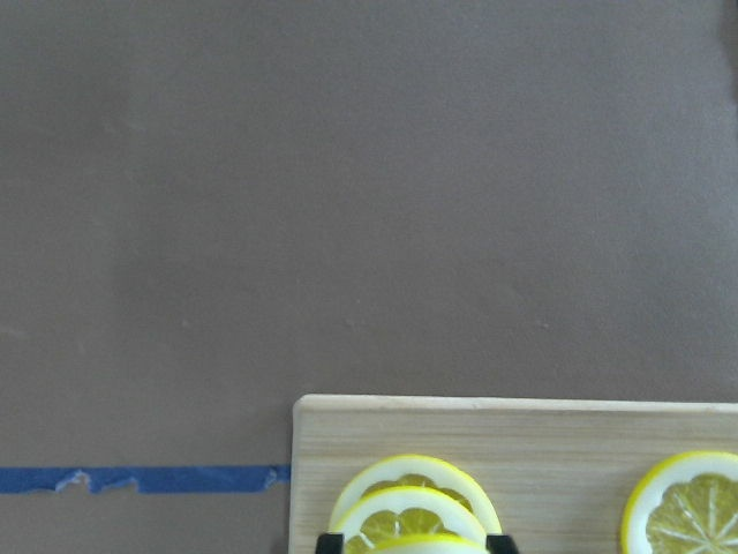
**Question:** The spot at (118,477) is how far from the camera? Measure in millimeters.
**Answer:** 211 mm, roughly.

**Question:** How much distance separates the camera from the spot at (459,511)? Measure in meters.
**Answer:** That's 0.176 m.

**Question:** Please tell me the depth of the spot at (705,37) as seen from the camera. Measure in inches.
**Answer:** That's 8.7 in.

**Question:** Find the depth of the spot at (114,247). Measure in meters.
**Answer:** 0.221 m from the camera.

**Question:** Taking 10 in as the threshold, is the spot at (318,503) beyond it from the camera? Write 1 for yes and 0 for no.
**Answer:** 0

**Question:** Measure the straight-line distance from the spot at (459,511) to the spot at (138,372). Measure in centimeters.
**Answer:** About 13.5 cm, straight-line.

